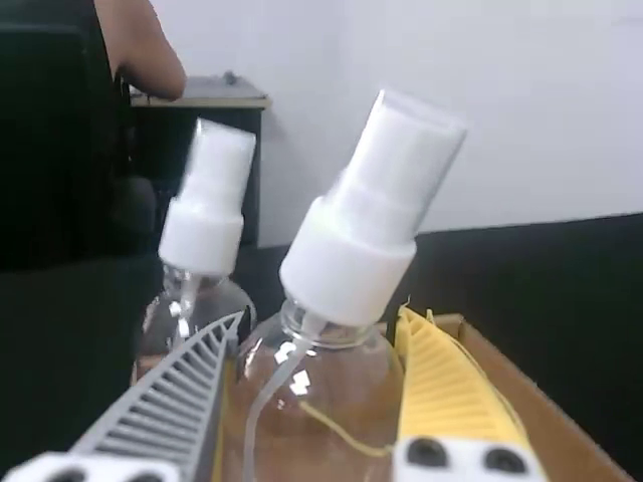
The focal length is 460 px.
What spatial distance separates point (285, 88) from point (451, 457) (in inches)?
67.81

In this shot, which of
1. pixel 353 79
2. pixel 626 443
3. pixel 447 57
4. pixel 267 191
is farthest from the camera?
pixel 267 191

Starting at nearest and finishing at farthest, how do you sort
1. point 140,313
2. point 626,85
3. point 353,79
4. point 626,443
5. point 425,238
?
point 626,443, point 140,313, point 425,238, point 626,85, point 353,79

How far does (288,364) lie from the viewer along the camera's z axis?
0.339 feet

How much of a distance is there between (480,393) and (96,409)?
0.224m

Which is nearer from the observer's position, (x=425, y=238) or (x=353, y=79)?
(x=425, y=238)

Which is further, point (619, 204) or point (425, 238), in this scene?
point (619, 204)

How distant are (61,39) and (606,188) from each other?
0.770m

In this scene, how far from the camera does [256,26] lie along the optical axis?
1666mm

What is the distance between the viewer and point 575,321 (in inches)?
14.10

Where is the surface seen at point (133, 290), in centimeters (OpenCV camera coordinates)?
(-13.8, 4.3, 35.7)

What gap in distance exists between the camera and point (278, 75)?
1.690m

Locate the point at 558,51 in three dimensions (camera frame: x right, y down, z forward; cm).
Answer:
(41.6, -30.8, 76.8)

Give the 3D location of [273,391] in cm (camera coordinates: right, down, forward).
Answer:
(-0.8, 3.5, 10.3)

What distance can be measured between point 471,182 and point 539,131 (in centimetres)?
20.8

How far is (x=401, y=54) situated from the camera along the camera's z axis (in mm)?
1217

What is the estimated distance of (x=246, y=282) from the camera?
38.0cm

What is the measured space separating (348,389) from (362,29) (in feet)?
4.756

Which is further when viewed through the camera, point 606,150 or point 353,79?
point 353,79

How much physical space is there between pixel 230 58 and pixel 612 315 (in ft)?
5.379

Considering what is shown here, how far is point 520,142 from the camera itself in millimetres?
865

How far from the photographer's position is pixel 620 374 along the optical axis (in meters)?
0.303

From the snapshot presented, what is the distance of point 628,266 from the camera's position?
0.458 metres
